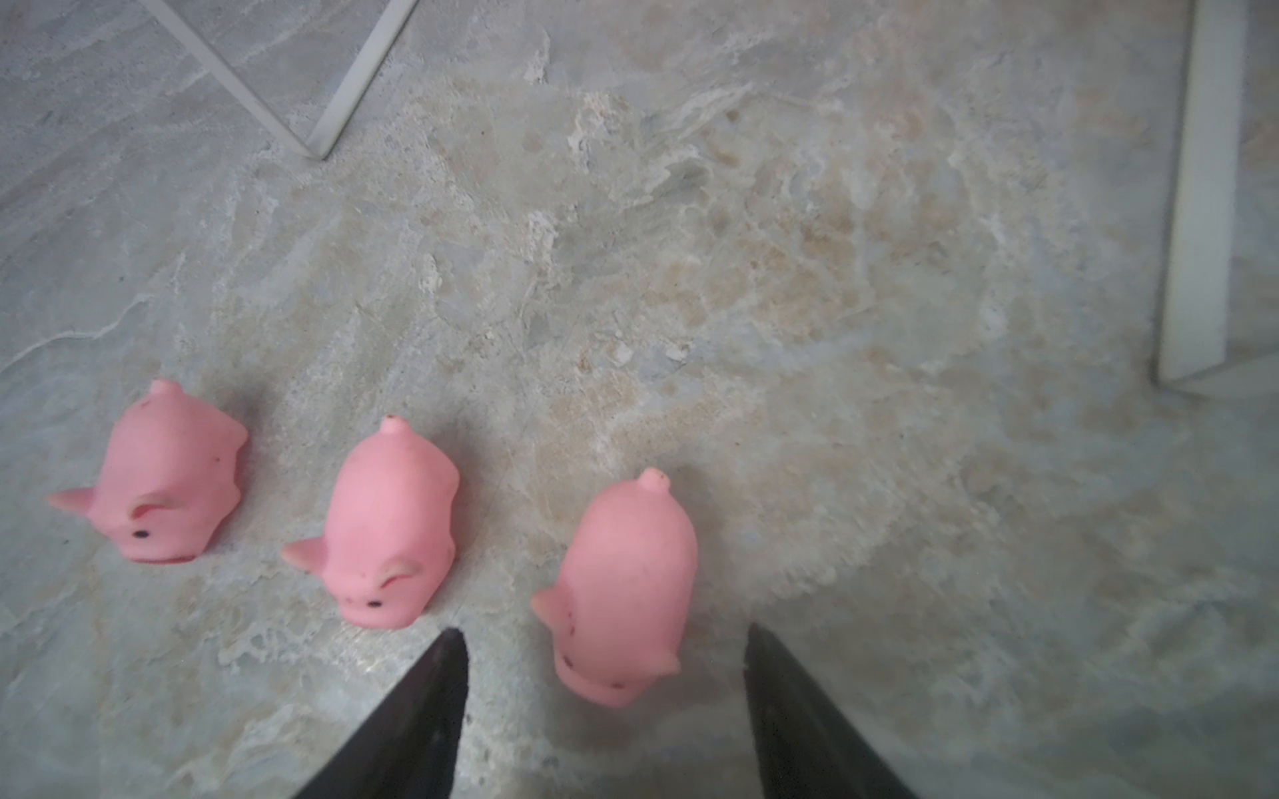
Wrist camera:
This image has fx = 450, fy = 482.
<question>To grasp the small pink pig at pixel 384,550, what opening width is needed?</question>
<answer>0.034 m</answer>
